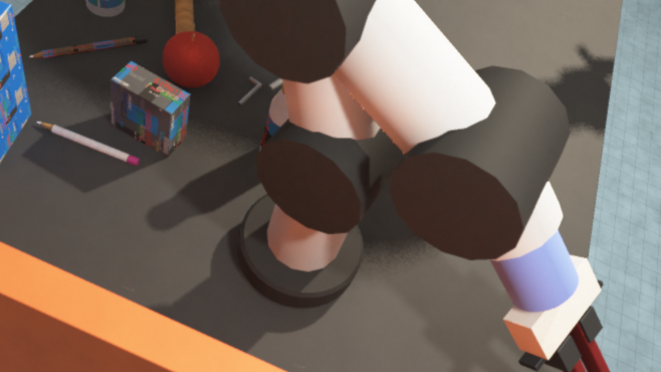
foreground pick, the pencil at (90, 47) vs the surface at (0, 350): The surface at (0, 350)
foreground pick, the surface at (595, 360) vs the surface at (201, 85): The surface at (595, 360)
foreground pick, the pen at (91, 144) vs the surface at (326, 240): The surface at (326, 240)
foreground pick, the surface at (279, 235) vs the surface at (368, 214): The surface at (279, 235)
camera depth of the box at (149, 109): 76.6 cm
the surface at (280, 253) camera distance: 72.4 cm
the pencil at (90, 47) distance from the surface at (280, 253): 38.9 cm
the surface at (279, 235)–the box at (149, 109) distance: 21.3 cm
